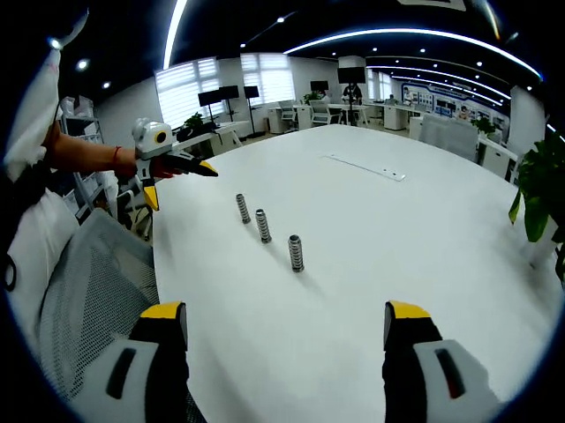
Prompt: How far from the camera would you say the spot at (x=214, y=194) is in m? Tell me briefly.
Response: It's 0.489 m away.

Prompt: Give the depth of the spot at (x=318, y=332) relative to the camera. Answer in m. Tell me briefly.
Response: Depth: 0.176 m.

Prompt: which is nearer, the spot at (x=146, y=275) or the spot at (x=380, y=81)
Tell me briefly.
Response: Closer: the spot at (x=146, y=275)

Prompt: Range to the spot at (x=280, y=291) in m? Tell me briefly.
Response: I'd estimate 0.229 m.

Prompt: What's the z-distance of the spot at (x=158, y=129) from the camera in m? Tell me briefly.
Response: Depth: 0.254 m.

